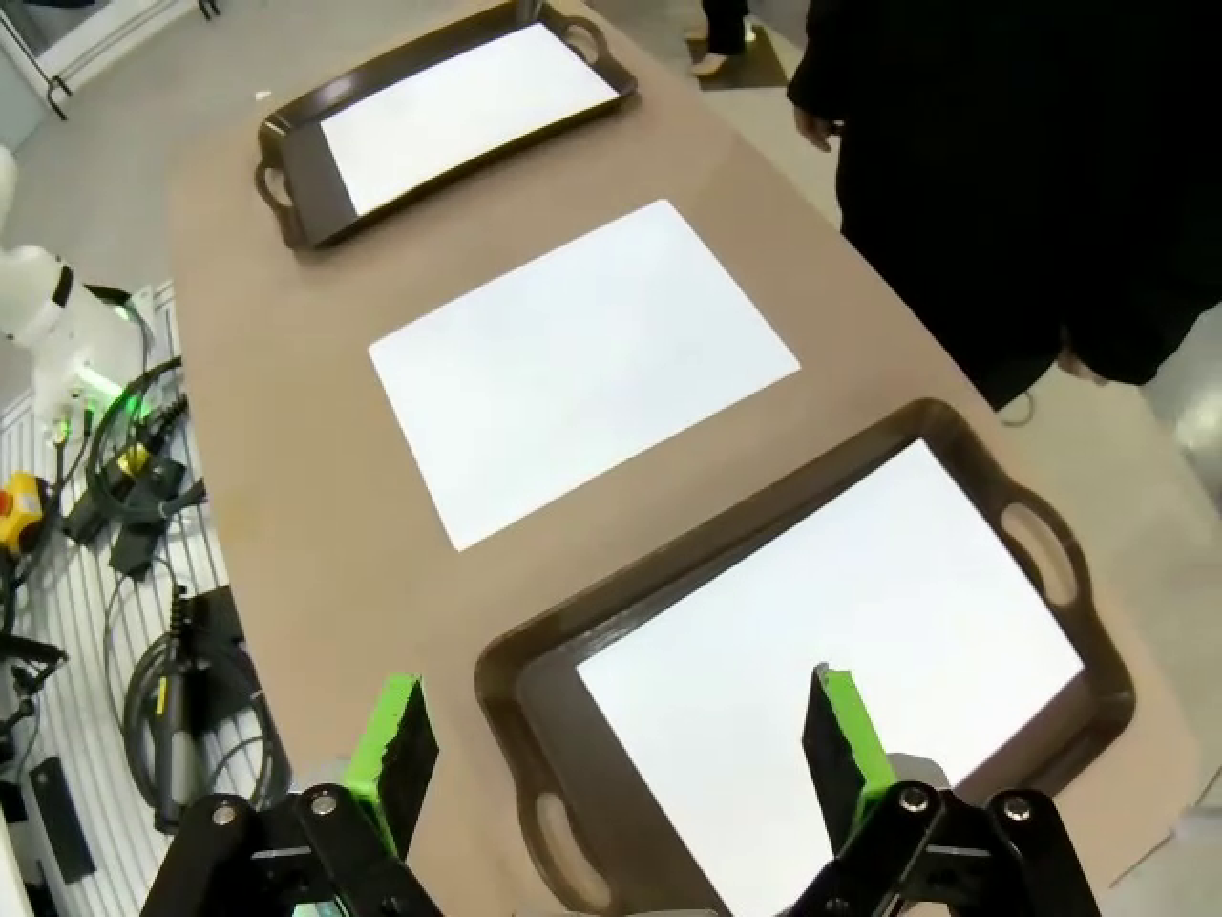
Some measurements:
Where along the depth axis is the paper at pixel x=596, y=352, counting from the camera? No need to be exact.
Roughly 538 millimeters.

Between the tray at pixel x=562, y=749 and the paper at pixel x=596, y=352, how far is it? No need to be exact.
Roughly 299 millimeters.

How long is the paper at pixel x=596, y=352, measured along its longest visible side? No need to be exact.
Roughly 293 millimeters.

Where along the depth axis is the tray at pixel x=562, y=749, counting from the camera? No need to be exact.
Roughly 423 millimeters.

